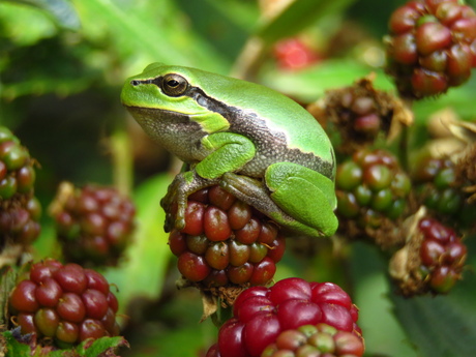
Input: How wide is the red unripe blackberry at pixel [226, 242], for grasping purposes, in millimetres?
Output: 15mm
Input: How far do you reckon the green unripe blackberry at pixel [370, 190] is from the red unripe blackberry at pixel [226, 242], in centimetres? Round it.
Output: 3cm
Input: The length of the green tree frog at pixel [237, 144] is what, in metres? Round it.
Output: 0.04m
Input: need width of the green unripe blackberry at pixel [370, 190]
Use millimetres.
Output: 14mm
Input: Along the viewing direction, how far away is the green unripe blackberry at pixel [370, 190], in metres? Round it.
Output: 0.14m
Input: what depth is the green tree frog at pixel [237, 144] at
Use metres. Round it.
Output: 0.13m
